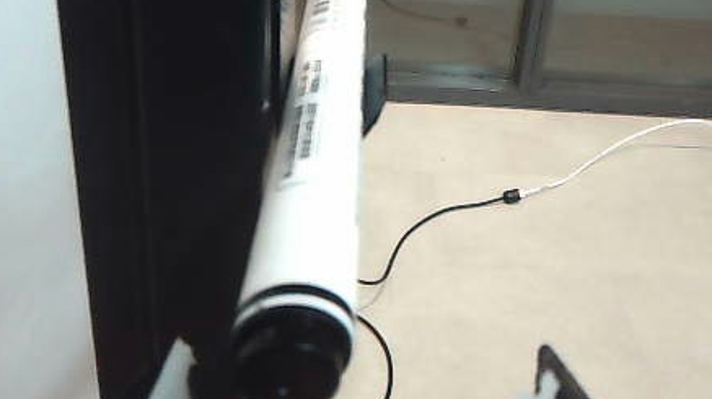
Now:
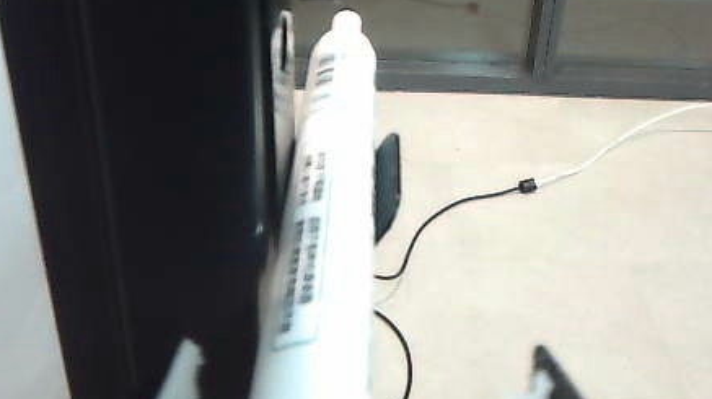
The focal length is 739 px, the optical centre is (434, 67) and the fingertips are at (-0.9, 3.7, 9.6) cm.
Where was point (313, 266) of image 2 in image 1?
[311, 134]
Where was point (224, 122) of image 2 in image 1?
[239, 8]
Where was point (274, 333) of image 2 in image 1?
[278, 179]
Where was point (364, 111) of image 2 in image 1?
[355, 33]
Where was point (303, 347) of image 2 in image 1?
[302, 186]
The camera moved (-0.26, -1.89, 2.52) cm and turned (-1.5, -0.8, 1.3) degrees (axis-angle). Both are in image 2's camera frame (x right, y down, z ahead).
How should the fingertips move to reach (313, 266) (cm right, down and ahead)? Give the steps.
Match in image 1: (311, 134)
Lens distortion: small
Corrected for the turn = (311, 134) rotated by (1.5, 0.8, -1.3) degrees = (323, 117)
Disparity in y = 117 - 266 = -149 px
Pixels from centre = 117 - 67 = 50 px
Depth = (focal length * move down - pixels from centre * move ahead) / disparity = (739 * (-1.89) - 50 * 2.52) / (-149) = (-1396.71 - 126) / (-149) = -1522.71 / (-149) = 10.2 cm
Right of the camera = (x - centre x) * depth / focal length = (313 - 434) * 10.2 / 739 = -1.7 cm
Down from the camera = (y - centre y) * depth / focal length = (266 - 67) * 10.2 / 739 = 2.7 cm
Offset = (right, down, depth) - fingertips = (-1.7, 2.7, 10.2) - (-0.9, 3.7, 9.6) = (-0.8, -1.0, 0.6) cm
Between the fingers? maybe
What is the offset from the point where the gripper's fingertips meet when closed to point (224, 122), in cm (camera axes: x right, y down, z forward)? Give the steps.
Match in image 1: (239, 8)
Lens distortion: small
Corrected for the turn = (239, 8) rotated by (1.5, 0.8, -1.3) degrees = (248, -7)
Disparity in y = -7 - 122 = -129 px
Pixels from centre = -7 - 67 = -74 px
Depth = (focal length * move down - pixels from centre * move ahead) / disparity = (739 * (-1.89) - (-74) * 2.52) / (-129) = (-1396.71 - (-186.48)) / (-129) = -1210.23 / (-129) = 9.4 cm
Right of the camera = (x - centre x) * depth / focal length = (224 - 434) * 9.4 / 739 = -2.7 cm
Down from the camera = (y - centre y) * depth / focal length = (122 - 67) * 9.4 / 739 = 0.7 cm
Offset = (right, down, depth) - fingertips = (-2.7, 0.7, 9.4) - (-0.9, 3.7, 9.6) = (-1.8, -3.0, -0.2) cm
Between the fingers? no
